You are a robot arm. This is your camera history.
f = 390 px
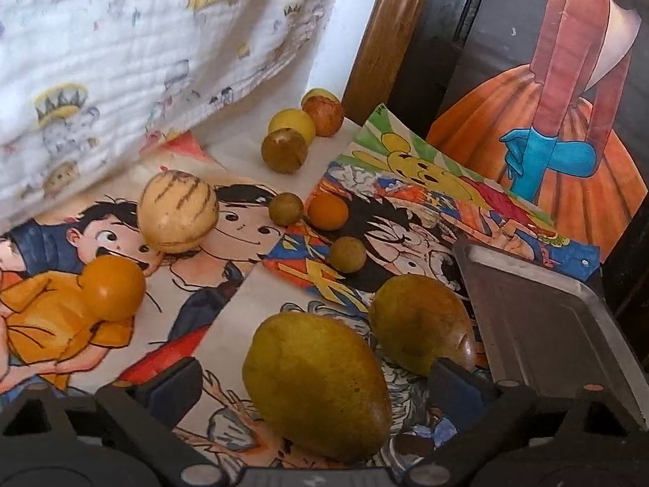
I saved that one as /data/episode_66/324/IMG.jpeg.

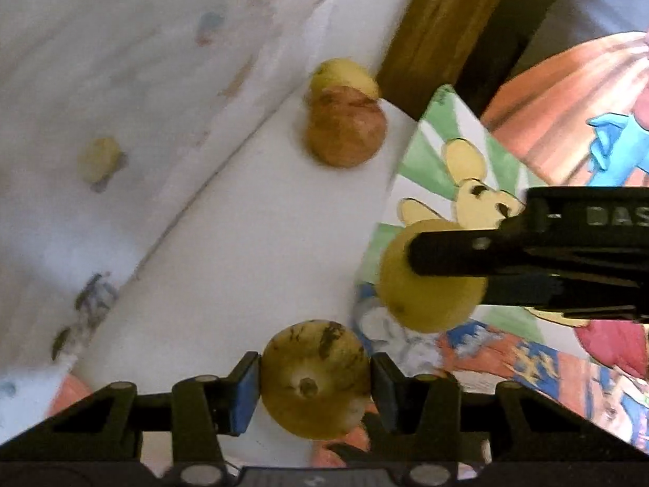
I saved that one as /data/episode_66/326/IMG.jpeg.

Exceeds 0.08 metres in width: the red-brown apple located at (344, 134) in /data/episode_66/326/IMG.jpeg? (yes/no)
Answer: No.
